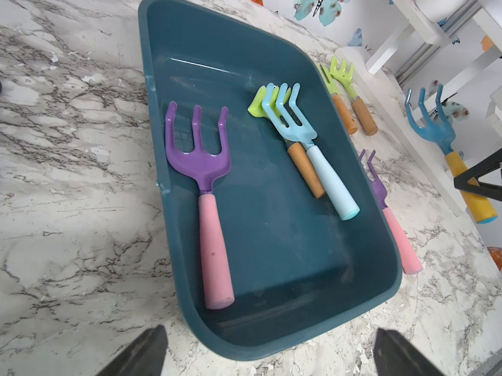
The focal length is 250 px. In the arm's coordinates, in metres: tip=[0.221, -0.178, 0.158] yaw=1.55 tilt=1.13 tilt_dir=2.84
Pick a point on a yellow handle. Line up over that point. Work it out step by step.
Yellow handle: at (480, 206)
Going straight down, the gripper lands at: (206, 351)
Error right in the image: about 0.307 m
Error up in the image: about 0.152 m
Image right, in the arm's axes = (cos(yaw), sin(yaw)) = (cos(1.55), sin(1.55)) = (0.021, 1.000)
Image up, in the arm's axes = (-sin(yaw), cos(yaw)) = (-1.000, 0.021)
Move = error right * image right + error up * image up = 0.307 * (0.021, 1.000) + 0.152 * (-1.000, 0.021) = (-0.146, 0.310) m
Goal = tip + move = (0.221, -0.178) + (-0.146, 0.310) = (0.075, 0.132) m
Distance to move = sqrt((-0.146)^2 + 0.310^2) = 0.343 m
Lined up already (within 0.02 m)? 0.343 >= 0.02, so no
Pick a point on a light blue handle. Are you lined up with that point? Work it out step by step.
Light blue handle: at (347, 207)
Going straight down, the gripper lands at: (206, 351)
Error right in the image: about 0.163 m
Error up in the image: about 0.150 m
Image right, in the arm's axes = (cos(yaw), sin(yaw)) = (cos(1.55), sin(1.55)) = (0.021, 1.000)
Image up, in the arm's axes = (-sin(yaw), cos(yaw)) = (-1.000, 0.021)
Move = error right * image right + error up * image up = 0.163 * (0.021, 1.000) + 0.150 * (-1.000, 0.021) = (-0.147, 0.166) m
Goal = tip + move = (0.221, -0.178) + (-0.147, 0.166) = (0.074, -0.012) m
Distance to move = sqrt((-0.147)^2 + 0.166^2) = 0.222 m
Lined up (within 0.02 m)? 0.222 >= 0.02, so no
